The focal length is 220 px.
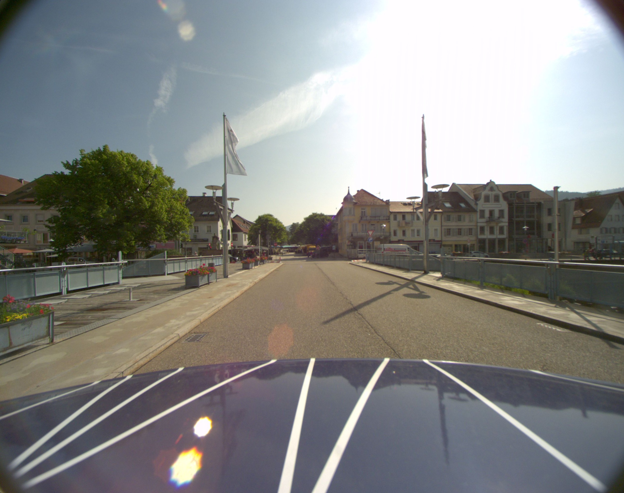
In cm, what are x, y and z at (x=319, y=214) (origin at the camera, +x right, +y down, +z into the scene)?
(140, -777, 4987)

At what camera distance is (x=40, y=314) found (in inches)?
152

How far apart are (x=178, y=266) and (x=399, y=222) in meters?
39.9

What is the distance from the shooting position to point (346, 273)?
14.7 meters

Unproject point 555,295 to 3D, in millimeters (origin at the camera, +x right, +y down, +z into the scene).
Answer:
(6341, 1220, 5739)

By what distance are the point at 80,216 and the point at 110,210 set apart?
3.02 metres

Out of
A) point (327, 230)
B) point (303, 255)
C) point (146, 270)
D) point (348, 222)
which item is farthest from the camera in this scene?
point (303, 255)

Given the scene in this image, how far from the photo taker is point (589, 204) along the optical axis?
5175 centimetres

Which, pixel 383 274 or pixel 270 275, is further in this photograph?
pixel 270 275

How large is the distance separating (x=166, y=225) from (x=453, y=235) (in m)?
49.7

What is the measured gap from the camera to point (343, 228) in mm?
49311

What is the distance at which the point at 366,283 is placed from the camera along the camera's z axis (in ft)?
33.9

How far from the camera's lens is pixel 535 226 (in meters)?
46.9

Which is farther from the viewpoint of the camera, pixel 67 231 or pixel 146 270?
pixel 67 231

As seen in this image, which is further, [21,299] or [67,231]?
[67,231]

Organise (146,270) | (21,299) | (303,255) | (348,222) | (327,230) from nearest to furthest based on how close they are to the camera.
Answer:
(21,299), (146,270), (348,222), (327,230), (303,255)

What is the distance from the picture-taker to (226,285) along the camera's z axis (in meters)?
9.77

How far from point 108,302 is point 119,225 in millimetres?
23063

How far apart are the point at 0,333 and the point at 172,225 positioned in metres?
26.5

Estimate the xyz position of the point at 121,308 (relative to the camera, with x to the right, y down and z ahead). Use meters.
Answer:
(-5.45, 1.68, 6.22)

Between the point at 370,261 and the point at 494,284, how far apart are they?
1439 centimetres

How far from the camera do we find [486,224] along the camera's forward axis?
150 feet

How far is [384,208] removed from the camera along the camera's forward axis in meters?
43.8
